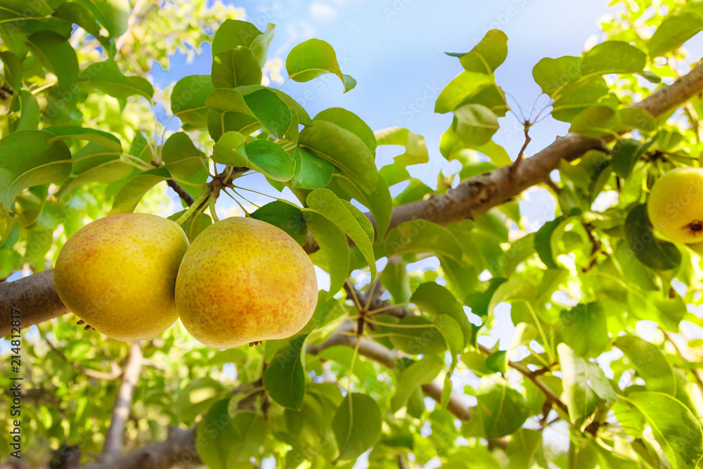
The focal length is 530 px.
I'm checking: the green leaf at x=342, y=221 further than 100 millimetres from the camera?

Yes.

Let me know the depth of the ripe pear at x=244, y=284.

Approximately 269 millimetres.

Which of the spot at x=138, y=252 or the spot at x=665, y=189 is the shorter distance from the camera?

The spot at x=138, y=252.

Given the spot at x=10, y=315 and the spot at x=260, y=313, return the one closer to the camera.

The spot at x=260, y=313.

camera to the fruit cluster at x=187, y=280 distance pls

Approximately 268 millimetres.

